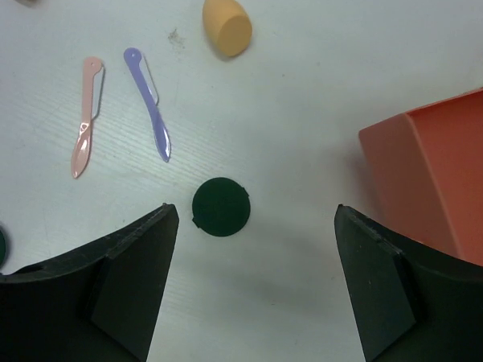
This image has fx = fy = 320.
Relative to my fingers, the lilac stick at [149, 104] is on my left.
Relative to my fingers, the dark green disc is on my left.
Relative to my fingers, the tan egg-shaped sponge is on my left.
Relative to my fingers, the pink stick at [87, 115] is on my left.
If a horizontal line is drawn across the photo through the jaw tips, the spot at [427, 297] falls below it.
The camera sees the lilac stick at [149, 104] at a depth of 28.1 cm.
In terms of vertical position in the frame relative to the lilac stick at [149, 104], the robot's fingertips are further down.
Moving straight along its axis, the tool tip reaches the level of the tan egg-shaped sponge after 18.2 cm.
